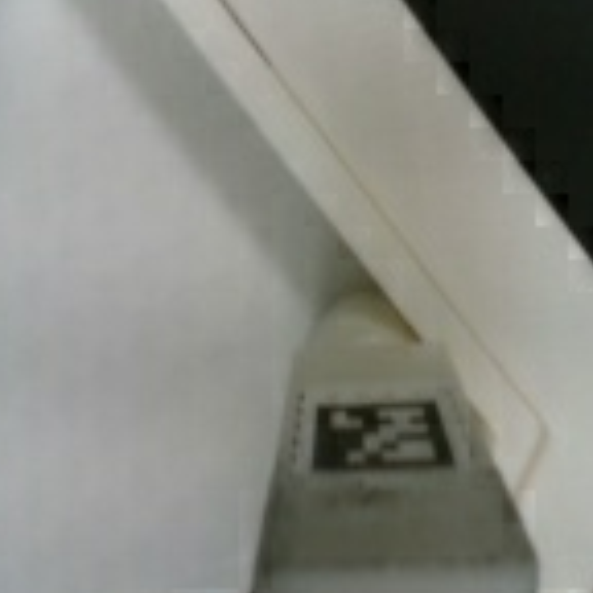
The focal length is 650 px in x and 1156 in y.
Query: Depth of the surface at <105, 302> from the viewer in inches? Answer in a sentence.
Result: I'd say 6.3 inches.
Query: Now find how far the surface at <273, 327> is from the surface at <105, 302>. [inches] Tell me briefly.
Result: 1.6 inches or so.
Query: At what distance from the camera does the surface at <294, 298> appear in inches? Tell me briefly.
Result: About 6.2 inches.
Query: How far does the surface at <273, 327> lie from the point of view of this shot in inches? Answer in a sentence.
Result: It's 6.3 inches away.
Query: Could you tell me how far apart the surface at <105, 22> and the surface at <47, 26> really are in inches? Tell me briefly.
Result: Approximately 0.5 inches.
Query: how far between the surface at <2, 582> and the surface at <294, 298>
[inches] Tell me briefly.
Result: Roughly 3.3 inches in a straight line.
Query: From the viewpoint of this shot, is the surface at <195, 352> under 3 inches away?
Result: Nope
